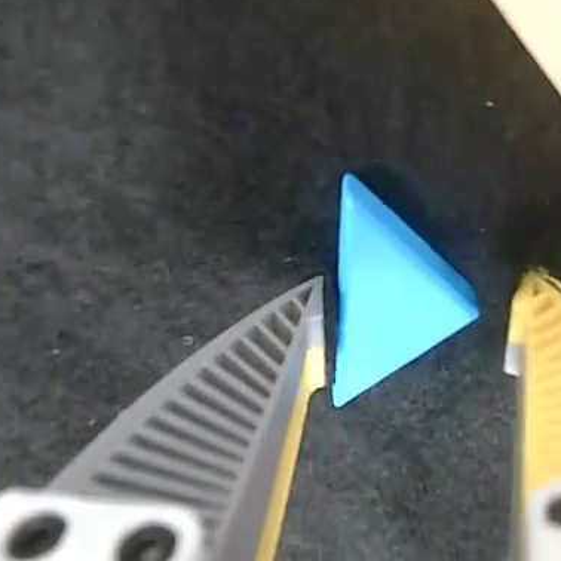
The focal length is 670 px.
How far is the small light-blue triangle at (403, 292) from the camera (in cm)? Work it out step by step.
Actual size: about 2.2 cm
Opposite edges: (341, 290), (474, 296)
Size in the image = sqrt((474 - 341)^2 + (296 - 290)^2) = 133 px
Distance from the camera = focal length * actual size / size in the image = 670 * 2.2 / 133 = 11.1 cm
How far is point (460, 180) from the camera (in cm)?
11.4
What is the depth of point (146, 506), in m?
0.07
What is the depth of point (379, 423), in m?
0.14
